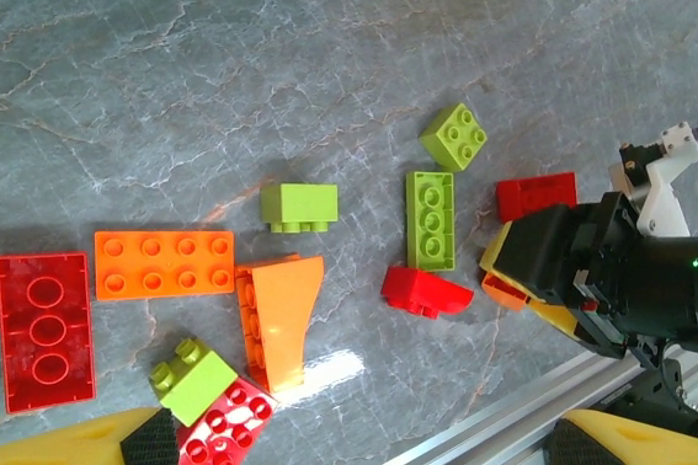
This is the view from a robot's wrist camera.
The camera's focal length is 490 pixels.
Turning the camera which way, right or left, would succeed in moving the orange plate at (166,263) toward the centre of the frame?
Answer: left
Which way, left or right, should the orange plate at (166,263) be pushed, as seen from the camera, to bring it to the middle of the picture?
Answer: right
